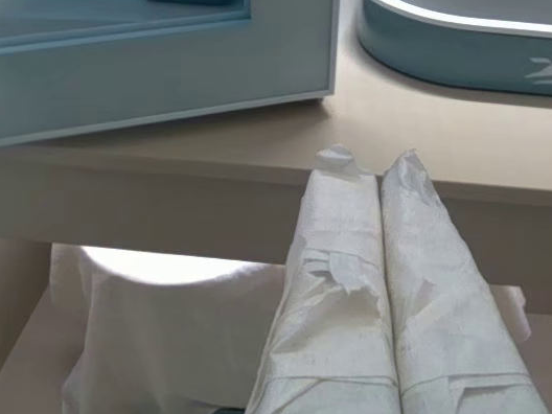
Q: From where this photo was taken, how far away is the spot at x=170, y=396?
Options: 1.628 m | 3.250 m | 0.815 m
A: 0.815 m
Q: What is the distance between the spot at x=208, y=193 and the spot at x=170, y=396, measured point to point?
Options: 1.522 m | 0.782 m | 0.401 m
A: 0.401 m
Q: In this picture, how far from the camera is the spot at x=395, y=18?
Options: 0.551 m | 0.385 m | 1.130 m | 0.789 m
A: 0.551 m
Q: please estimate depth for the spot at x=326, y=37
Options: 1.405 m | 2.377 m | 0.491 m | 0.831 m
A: 0.491 m
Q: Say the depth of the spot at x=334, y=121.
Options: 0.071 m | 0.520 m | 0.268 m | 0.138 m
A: 0.520 m
